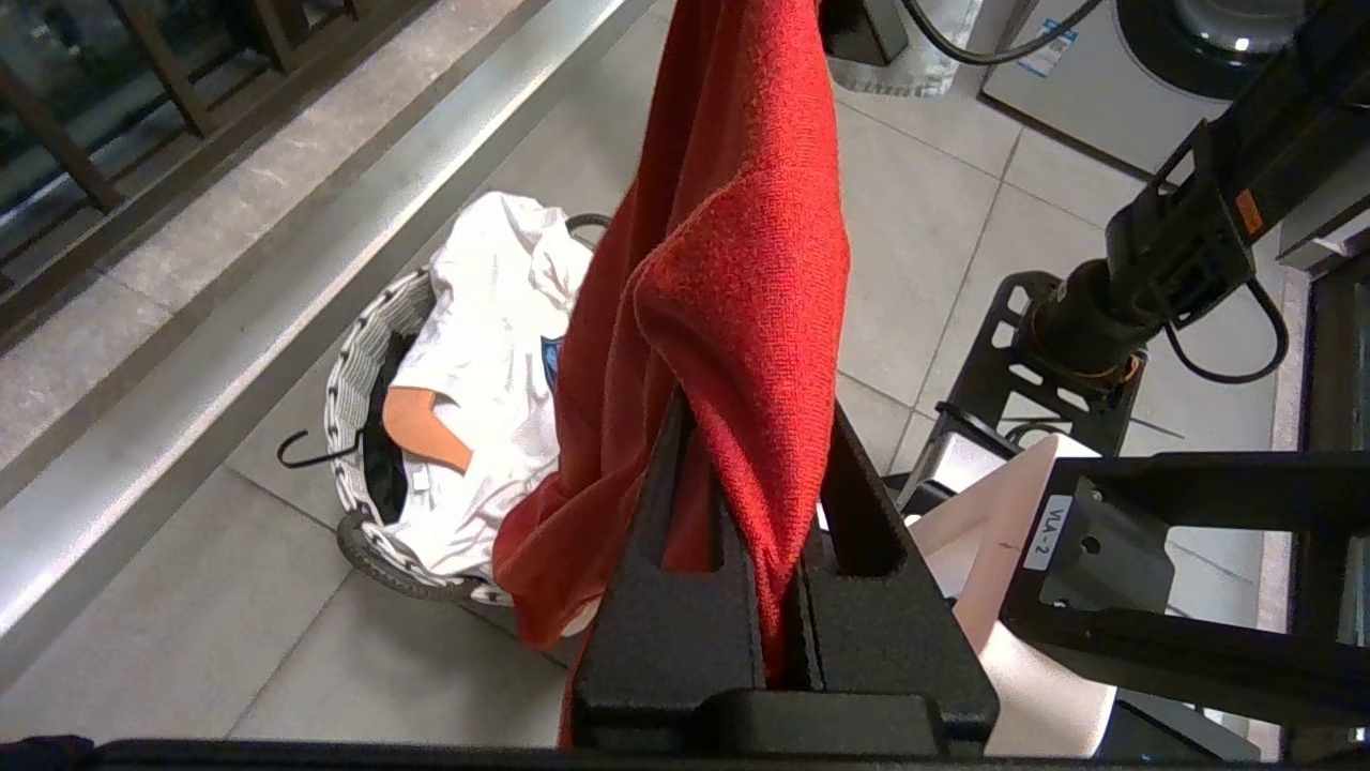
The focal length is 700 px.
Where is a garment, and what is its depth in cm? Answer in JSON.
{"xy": [511, 260], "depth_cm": 74.4}
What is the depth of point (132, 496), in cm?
84.2
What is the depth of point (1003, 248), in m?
1.364
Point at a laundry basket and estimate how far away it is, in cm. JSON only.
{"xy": [397, 312], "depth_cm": 74.2}
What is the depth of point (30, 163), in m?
0.690
